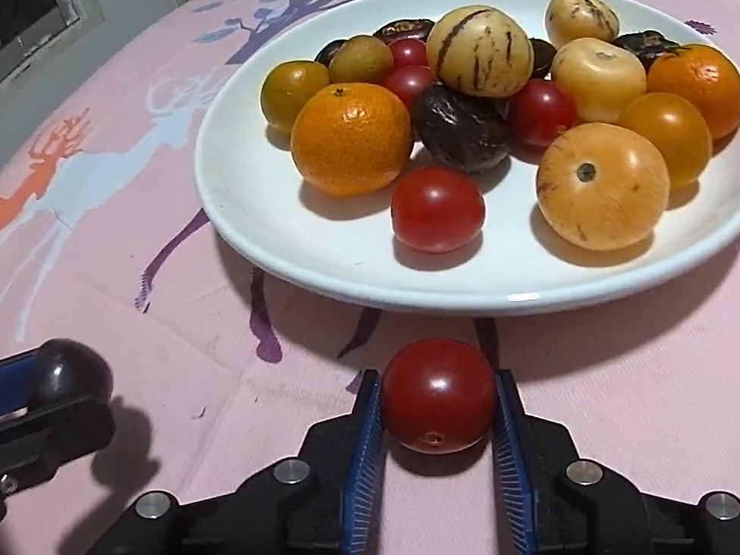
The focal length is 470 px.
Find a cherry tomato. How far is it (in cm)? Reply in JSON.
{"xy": [438, 396], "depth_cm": 10.5}
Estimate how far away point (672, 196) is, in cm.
16.1
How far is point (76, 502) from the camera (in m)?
0.12
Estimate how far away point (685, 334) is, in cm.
13.7
